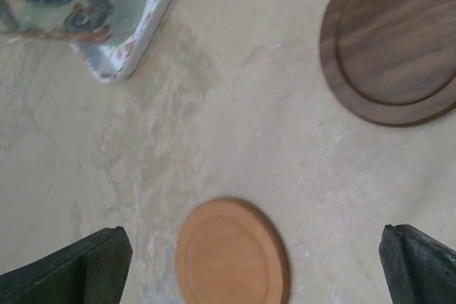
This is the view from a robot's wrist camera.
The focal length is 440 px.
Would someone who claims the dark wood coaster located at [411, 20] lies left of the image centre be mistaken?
Yes.
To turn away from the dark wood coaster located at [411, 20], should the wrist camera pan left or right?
Left.
